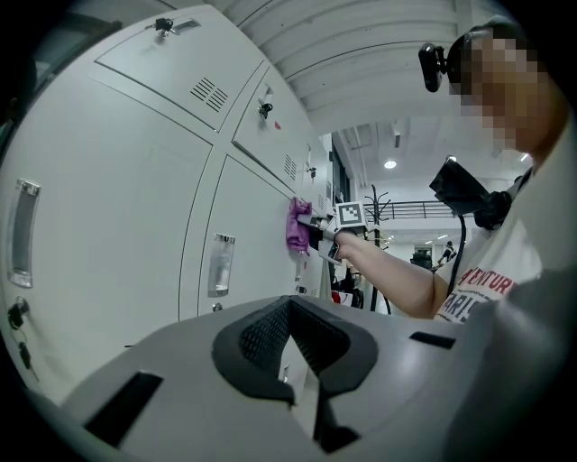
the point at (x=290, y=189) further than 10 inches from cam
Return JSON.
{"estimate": true}
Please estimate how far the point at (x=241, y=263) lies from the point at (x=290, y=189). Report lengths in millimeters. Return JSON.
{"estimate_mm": 270}
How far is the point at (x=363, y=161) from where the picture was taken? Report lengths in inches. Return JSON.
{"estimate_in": 186.2}
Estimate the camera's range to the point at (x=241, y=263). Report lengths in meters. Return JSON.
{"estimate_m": 0.257}
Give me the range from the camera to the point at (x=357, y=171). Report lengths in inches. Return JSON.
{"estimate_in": 208.7}
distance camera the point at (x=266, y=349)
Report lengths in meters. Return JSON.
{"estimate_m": 0.071}
